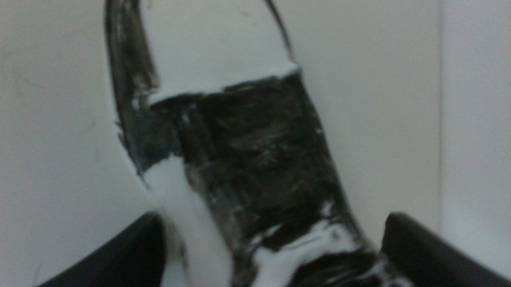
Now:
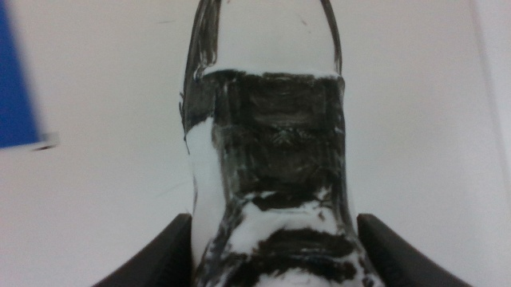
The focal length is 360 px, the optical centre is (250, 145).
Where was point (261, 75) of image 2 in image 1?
moved
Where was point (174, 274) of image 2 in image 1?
on the gripper
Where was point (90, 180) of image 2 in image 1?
out of view
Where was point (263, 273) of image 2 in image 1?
moved
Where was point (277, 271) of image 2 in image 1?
moved
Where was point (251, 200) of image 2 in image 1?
moved
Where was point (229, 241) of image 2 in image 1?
moved
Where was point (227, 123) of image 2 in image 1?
moved
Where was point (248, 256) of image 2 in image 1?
moved
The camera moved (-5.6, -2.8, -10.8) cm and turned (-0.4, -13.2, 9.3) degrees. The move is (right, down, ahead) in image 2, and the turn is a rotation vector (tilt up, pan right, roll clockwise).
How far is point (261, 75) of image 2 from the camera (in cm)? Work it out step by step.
In image 1: it moved, so can't triangulate
Depth ≈ 9.5 cm
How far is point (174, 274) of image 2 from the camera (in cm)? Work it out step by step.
In image 1: it moves with the camera, so can't triangulate
Depth ≈ 8.9 cm
